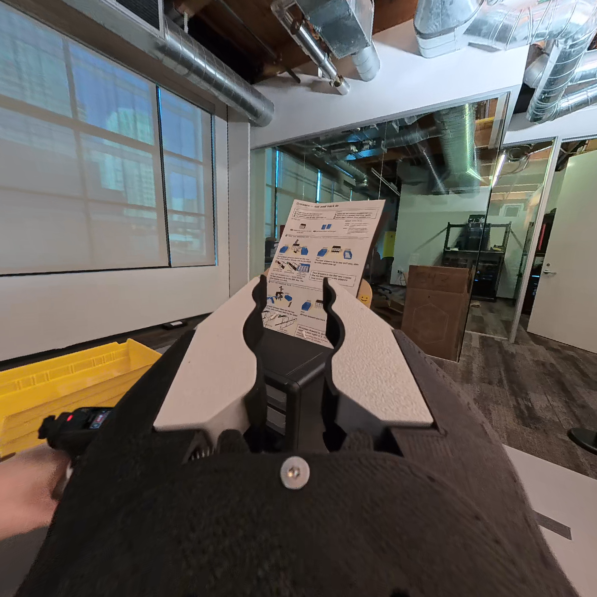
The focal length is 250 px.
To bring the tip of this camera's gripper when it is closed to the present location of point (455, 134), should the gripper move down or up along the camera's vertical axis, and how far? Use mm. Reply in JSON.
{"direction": "up", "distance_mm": 2403}

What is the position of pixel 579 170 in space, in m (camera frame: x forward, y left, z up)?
(3.117, -3.500, 1.588)

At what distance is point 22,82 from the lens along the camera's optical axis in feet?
6.672

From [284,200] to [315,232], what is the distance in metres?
4.544

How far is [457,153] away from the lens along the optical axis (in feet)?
14.423

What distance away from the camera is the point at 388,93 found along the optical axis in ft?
8.073

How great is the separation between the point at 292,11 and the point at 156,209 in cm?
231.3

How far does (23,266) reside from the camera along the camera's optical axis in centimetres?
217.4

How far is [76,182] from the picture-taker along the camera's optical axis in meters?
2.397

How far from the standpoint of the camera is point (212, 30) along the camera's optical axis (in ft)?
9.225

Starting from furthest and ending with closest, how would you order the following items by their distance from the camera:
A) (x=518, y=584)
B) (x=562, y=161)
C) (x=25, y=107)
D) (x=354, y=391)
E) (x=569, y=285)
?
(x=562, y=161)
(x=569, y=285)
(x=25, y=107)
(x=354, y=391)
(x=518, y=584)

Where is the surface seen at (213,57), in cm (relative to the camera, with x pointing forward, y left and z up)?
(245.4, 83.6, 235.7)

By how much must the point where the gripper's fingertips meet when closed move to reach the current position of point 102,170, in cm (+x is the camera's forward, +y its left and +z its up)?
(238.1, 198.5, 128.1)

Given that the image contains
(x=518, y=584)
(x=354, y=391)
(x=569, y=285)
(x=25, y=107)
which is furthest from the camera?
(x=569, y=285)

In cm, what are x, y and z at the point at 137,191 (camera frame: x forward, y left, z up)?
(282.2, 181.3, 121.0)

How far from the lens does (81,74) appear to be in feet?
7.562

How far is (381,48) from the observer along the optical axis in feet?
7.997

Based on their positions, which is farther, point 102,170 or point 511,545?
point 102,170

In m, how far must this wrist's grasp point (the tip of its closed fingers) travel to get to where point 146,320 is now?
3.423

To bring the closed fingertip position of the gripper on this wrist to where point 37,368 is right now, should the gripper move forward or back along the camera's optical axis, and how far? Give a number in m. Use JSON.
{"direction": "forward", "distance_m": 0.440}

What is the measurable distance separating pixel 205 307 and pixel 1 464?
141.33 inches

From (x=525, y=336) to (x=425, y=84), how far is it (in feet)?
11.245

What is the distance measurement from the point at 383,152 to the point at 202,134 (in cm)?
287.0

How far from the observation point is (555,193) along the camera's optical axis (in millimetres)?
3571

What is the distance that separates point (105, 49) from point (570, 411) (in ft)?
16.408

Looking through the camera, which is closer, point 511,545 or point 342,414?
point 511,545

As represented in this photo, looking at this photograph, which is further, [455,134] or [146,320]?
[455,134]
